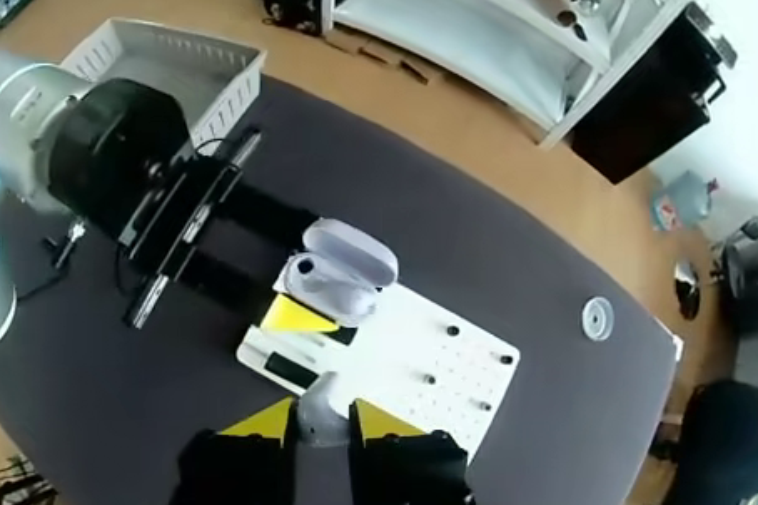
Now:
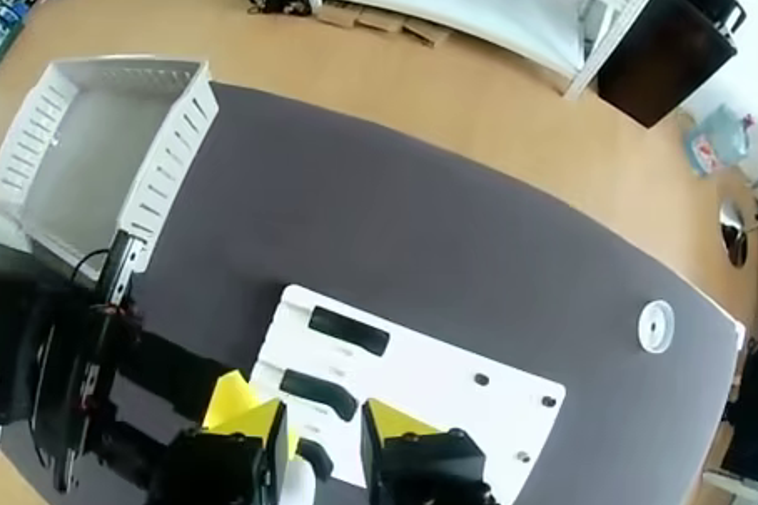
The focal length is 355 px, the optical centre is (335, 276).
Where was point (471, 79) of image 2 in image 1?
[456, 118]
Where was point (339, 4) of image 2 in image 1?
[348, 30]
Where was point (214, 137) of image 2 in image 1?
[247, 120]
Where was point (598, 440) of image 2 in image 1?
[549, 407]
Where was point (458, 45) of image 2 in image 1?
[449, 87]
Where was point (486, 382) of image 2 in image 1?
[457, 333]
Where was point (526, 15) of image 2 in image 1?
[517, 67]
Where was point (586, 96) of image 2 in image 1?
[560, 147]
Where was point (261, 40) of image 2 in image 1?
[270, 51]
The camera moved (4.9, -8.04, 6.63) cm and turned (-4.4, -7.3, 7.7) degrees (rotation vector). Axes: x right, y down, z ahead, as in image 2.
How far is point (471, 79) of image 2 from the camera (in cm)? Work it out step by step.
Same point in image 1: (456, 118)
Lens distortion: too large to triangulate
Depth: about 114.8 cm
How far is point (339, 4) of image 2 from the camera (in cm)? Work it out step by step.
Same point in image 1: (348, 30)
Lens distortion: too large to triangulate
Depth: about 119.9 cm
